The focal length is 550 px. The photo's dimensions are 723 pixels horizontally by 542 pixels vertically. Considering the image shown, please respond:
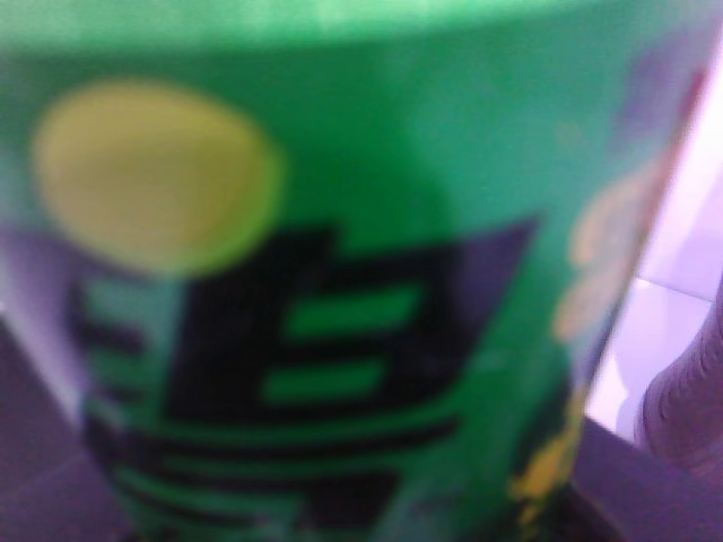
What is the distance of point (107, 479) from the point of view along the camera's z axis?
2.61 inches

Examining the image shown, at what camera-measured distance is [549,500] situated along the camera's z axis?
0.209ft

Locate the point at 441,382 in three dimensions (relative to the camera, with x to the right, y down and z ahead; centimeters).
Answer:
(0.8, 1.4, 5.9)

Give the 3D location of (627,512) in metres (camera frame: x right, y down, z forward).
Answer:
(0.028, 0.027, 0.059)

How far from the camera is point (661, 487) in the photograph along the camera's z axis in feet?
0.211

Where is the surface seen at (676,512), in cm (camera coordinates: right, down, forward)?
(3.3, 2.7, 5.8)

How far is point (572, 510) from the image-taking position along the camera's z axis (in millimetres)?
59

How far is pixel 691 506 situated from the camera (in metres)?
0.060

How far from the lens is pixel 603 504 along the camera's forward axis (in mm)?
60

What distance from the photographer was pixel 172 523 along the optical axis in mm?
61

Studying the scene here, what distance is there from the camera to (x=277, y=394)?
0.057 metres

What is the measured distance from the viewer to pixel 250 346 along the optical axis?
5.5 cm
